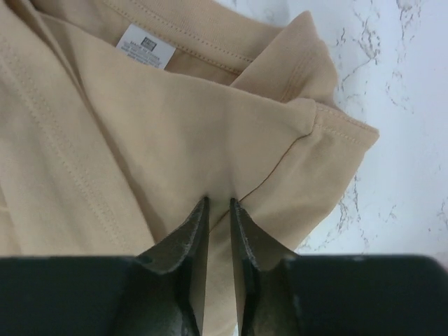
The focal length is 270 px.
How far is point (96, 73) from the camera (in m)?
0.135
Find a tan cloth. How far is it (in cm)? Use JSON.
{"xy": [115, 143], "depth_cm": 14.5}
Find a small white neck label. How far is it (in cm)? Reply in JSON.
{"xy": [137, 43], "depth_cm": 13.8}
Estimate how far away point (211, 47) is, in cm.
14.2
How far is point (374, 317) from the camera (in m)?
0.030
